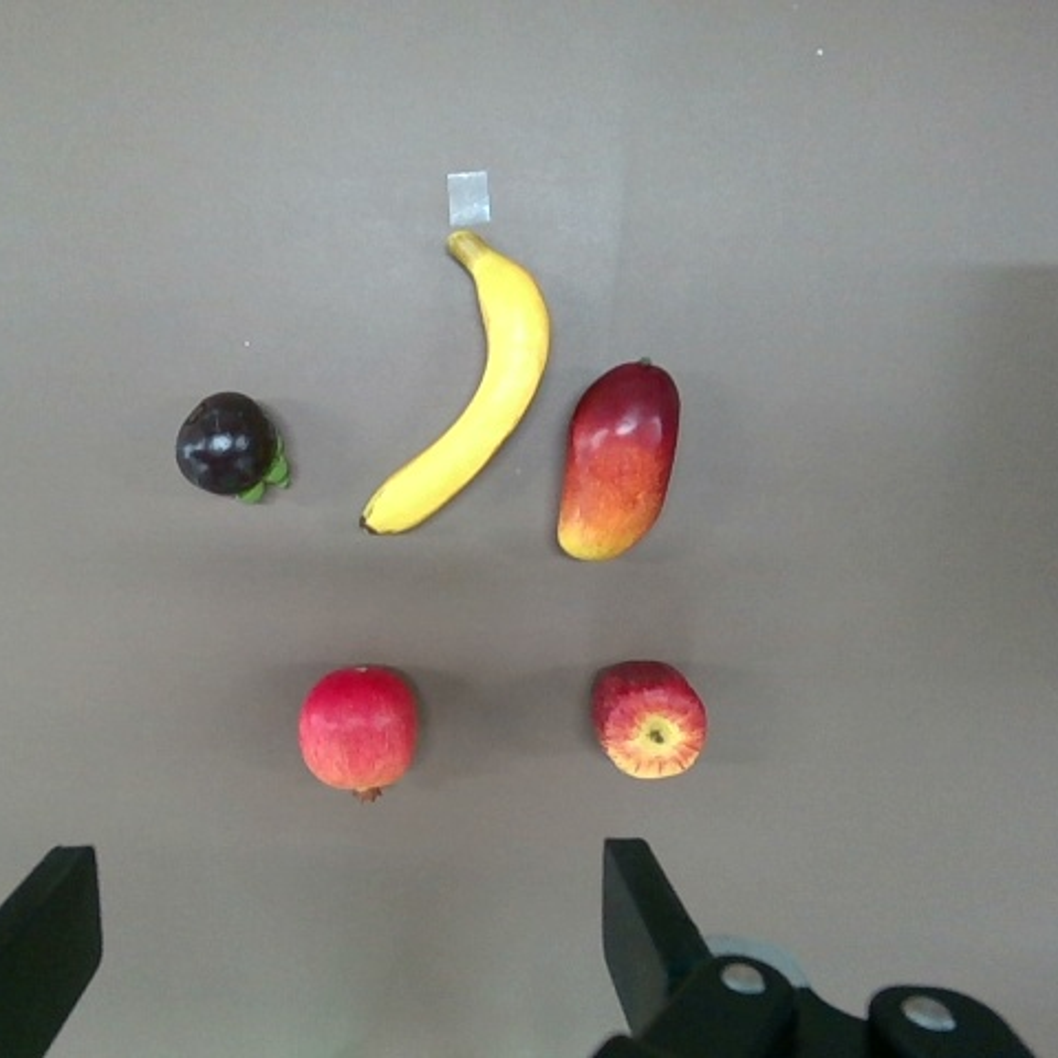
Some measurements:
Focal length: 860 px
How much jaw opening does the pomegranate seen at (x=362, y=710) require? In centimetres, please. 8 centimetres
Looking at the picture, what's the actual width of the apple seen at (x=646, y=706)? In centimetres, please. 7 centimetres
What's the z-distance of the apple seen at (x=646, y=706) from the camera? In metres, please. 0.51 metres
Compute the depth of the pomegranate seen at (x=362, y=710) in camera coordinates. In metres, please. 0.52 metres
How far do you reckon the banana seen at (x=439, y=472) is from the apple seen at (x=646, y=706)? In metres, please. 0.19 metres
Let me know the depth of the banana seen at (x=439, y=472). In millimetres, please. 516 millimetres
